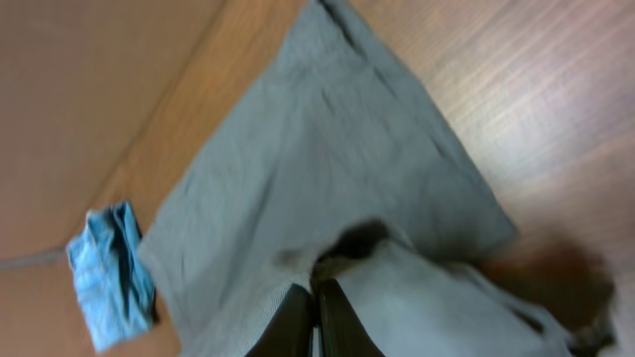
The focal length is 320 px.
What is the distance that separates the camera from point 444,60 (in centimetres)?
27.1

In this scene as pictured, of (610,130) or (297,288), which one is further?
(610,130)

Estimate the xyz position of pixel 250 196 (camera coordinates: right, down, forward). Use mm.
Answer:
(-82, 25, 413)

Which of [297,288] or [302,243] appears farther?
[302,243]

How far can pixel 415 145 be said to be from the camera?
11.35 inches

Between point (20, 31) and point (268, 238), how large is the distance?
0.341m

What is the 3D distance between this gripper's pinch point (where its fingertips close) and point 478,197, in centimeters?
21.3

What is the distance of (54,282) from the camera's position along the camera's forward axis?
0.867 meters

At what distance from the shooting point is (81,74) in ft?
1.343

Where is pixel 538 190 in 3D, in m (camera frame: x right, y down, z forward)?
(0.165, 0.010, 0.236)

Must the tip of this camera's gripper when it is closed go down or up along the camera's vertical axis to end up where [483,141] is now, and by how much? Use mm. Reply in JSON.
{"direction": "up", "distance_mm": 64}

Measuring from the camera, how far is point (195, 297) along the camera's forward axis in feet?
1.609

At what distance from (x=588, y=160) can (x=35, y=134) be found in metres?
0.633

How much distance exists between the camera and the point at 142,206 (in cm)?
57.6

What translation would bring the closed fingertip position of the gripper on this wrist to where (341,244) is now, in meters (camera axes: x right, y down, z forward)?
(0.028, 0.034, 0.235)

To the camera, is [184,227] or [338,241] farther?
[184,227]

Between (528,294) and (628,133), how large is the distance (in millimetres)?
129

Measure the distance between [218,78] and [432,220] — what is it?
1.088 feet

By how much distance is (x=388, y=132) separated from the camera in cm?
30.2

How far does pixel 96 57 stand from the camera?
0.398 meters

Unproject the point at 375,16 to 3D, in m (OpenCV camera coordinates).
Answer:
(0.058, -0.153, 0.305)

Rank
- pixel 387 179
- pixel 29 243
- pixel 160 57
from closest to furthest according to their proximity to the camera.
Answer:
1. pixel 387 179
2. pixel 160 57
3. pixel 29 243

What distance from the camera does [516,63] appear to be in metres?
0.241

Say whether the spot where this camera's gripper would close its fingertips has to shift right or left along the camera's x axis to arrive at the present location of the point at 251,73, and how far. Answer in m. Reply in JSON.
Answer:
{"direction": "left", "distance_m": 0.079}

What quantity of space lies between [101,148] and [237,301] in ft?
1.206

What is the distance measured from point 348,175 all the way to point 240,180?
16.2 cm

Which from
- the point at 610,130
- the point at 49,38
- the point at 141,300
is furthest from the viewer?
the point at 141,300
